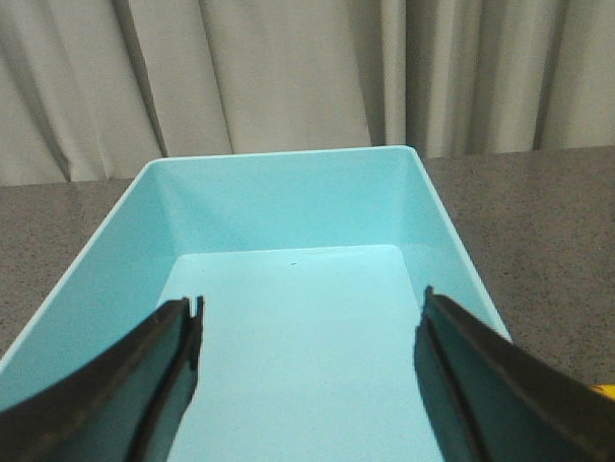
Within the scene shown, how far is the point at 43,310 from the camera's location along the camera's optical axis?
0.868 ft

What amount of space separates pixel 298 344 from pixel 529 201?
1.087ft

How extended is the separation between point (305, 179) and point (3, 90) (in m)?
0.419

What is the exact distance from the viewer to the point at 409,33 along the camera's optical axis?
62.4 centimetres

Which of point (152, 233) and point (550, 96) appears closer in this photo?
point (152, 233)

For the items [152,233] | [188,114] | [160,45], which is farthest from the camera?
[188,114]

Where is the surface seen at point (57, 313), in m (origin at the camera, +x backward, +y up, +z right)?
(-0.276, -0.045, -0.137)

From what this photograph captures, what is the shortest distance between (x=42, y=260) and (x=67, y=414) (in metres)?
0.501

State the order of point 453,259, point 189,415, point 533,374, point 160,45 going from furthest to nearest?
point 160,45, point 189,415, point 453,259, point 533,374

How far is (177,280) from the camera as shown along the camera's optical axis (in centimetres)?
45.9

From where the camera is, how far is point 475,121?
0.692 m

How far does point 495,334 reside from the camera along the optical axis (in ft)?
0.303

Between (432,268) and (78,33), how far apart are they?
18.86 inches

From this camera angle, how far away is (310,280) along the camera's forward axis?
447 millimetres

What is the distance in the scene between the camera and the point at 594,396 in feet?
0.238

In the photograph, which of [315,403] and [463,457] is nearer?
[463,457]

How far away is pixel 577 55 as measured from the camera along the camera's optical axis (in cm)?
62.9

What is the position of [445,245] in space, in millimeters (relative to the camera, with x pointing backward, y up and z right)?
(-327, -9, 90)

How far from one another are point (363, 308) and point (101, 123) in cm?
42.1

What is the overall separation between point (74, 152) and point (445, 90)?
0.494 m

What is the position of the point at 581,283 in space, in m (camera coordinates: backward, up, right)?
(-0.425, -0.044, 0.229)

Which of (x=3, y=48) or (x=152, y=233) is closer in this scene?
(x=152, y=233)

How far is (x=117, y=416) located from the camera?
0.077 m
